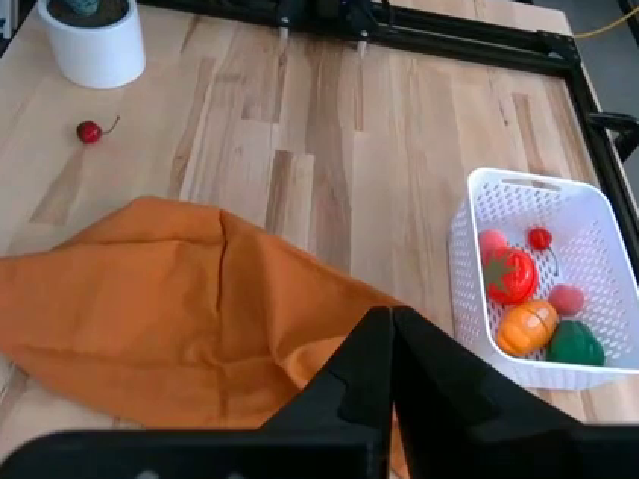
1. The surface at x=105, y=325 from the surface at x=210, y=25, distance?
43.0 cm
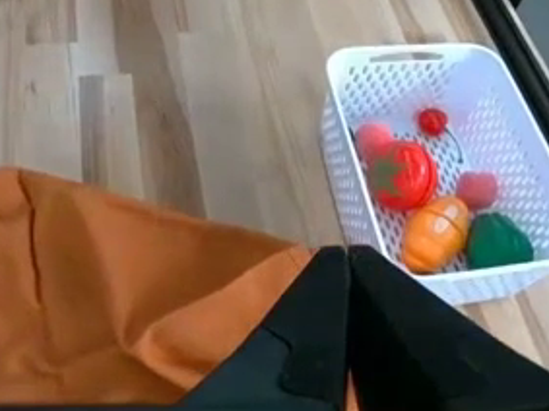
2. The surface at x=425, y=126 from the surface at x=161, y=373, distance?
30.3 cm
